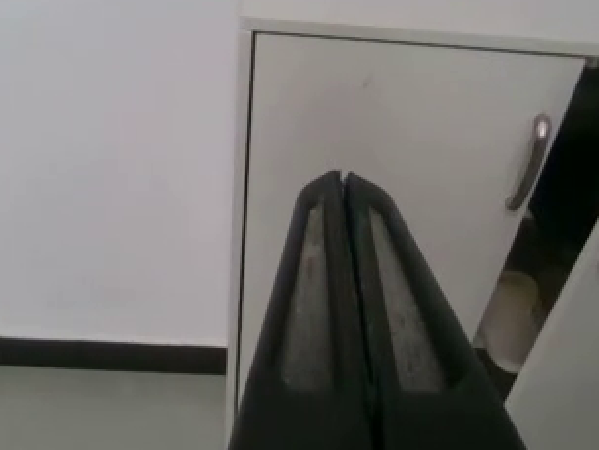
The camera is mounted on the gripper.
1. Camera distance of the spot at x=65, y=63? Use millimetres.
501 mm
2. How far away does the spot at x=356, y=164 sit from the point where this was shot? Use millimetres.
343 mm
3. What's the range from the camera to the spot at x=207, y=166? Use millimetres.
565 mm
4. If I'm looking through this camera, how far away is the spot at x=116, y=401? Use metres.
0.70 m
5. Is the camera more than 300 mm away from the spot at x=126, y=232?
yes
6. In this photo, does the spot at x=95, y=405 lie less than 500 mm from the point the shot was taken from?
no
